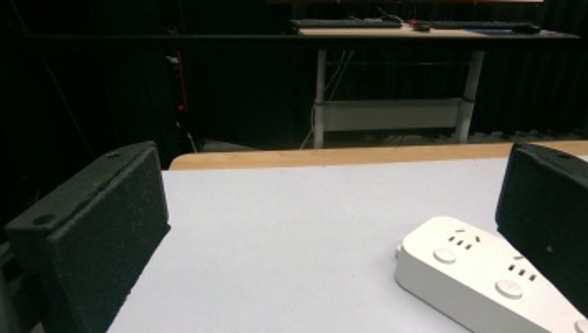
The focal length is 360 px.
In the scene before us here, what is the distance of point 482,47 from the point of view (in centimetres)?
123.3

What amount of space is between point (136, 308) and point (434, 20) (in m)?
1.896

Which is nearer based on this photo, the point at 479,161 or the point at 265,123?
the point at 479,161

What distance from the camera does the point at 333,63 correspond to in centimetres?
213.3

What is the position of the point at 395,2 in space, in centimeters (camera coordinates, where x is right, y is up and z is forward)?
(45.2, 73.2, 159.9)

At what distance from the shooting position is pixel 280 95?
6.619 ft

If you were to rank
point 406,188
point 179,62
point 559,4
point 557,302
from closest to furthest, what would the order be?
point 557,302 < point 406,188 < point 179,62 < point 559,4

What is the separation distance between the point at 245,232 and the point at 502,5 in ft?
6.481

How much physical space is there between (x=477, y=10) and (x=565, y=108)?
4.324 feet

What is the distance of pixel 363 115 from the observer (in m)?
1.966

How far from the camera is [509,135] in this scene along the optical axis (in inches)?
100.95

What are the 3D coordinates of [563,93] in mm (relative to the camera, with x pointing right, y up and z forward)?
(1895, 511, 2454)

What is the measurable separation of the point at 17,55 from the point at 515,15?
2.101m

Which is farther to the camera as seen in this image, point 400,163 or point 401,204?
point 400,163

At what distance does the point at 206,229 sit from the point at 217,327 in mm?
114

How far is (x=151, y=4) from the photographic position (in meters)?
1.323

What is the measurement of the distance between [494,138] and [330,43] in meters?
1.869

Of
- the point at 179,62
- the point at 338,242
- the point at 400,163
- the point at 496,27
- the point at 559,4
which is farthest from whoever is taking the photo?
the point at 559,4

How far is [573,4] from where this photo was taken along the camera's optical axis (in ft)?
6.931

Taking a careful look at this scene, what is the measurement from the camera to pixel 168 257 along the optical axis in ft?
0.954

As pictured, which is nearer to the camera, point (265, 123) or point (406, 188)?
point (406, 188)

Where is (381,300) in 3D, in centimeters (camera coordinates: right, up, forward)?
(6.2, -9.4, 24.8)

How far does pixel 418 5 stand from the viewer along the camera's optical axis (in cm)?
172.2
